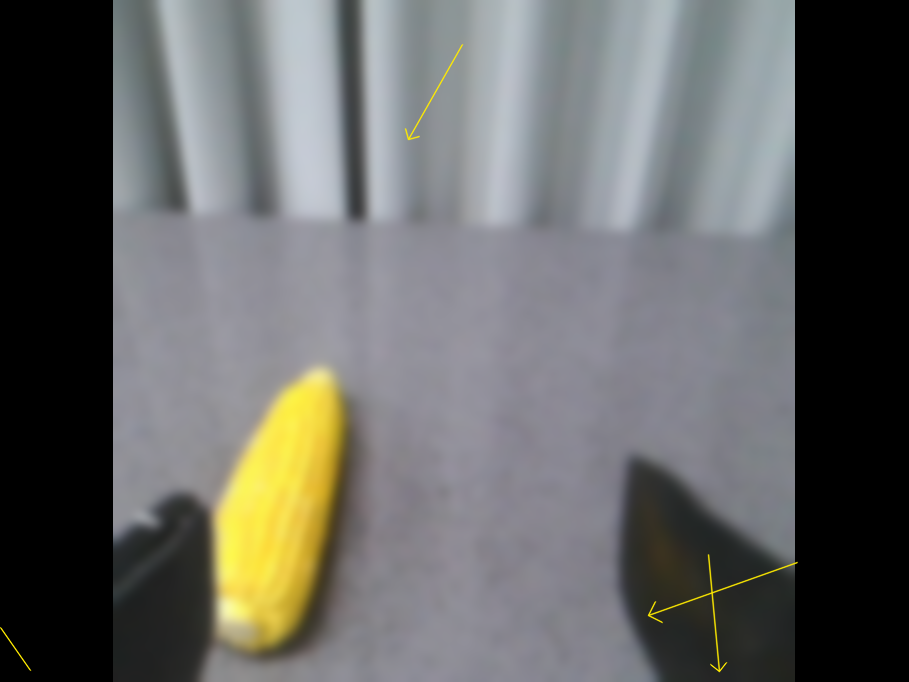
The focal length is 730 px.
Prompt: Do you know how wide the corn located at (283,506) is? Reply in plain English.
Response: Close to 5.1 cm.

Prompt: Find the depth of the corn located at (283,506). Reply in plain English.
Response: Approximately 32.8 cm.

